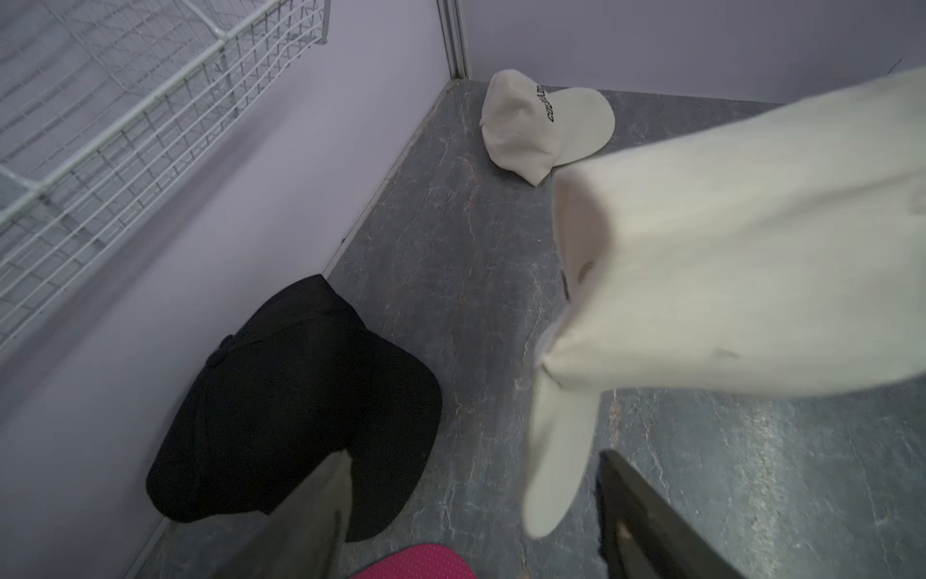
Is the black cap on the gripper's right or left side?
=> left
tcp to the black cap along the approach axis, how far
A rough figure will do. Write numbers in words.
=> fifteen centimetres
